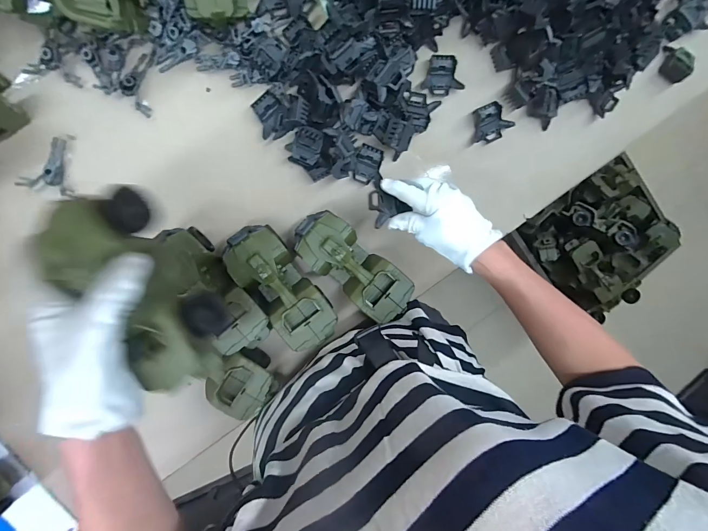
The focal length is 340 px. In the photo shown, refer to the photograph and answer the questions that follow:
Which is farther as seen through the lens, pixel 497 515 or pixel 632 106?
pixel 632 106

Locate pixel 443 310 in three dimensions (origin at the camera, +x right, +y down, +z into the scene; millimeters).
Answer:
(363, 181, 1367)

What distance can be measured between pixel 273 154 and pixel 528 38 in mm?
426

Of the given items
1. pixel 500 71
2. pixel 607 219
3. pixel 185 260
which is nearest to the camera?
pixel 185 260

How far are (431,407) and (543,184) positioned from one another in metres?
0.463

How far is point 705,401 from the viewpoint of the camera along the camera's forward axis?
1260 mm

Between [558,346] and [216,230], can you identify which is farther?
[216,230]

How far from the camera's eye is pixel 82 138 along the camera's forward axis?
47.2cm

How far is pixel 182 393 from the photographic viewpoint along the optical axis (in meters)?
0.507

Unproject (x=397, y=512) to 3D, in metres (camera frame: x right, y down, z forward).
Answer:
(0.024, 0.139, 0.190)

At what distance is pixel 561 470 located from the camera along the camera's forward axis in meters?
0.185

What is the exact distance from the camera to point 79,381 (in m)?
0.258

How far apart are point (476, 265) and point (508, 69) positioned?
0.355 m

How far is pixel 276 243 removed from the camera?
0.453 m

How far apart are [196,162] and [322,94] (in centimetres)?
21.4

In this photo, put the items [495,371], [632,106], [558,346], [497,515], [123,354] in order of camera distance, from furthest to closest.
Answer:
1. [495,371]
2. [632,106]
3. [558,346]
4. [123,354]
5. [497,515]

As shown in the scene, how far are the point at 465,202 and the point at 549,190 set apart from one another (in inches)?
9.07

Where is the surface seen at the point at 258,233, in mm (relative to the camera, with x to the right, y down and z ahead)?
(-128, -42, 452)

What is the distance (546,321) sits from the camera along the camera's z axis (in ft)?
1.209

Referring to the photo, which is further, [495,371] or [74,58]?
[495,371]

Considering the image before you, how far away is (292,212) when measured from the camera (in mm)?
520

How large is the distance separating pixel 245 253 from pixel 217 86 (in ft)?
0.825

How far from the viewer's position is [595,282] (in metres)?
0.912
